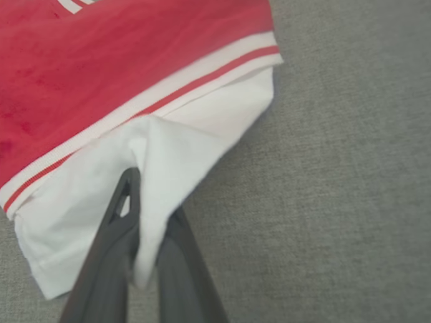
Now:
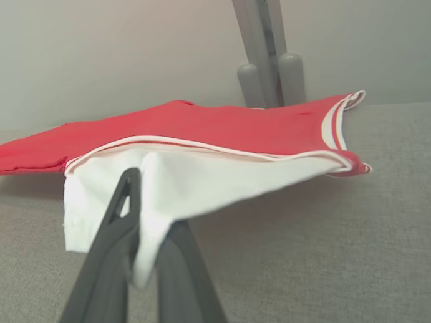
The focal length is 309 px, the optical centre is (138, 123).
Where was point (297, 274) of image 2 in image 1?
out of view
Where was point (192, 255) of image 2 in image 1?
on the gripper
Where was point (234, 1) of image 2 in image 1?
out of view
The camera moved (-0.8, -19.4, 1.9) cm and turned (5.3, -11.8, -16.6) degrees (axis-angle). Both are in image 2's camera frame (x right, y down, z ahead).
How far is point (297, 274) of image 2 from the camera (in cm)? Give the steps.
In image 1: out of view, so can't triangulate
Depth ~ 21.5 cm
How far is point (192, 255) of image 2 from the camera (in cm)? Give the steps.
In image 1: it moves with the camera, so can't triangulate
Depth ~ 6.7 cm
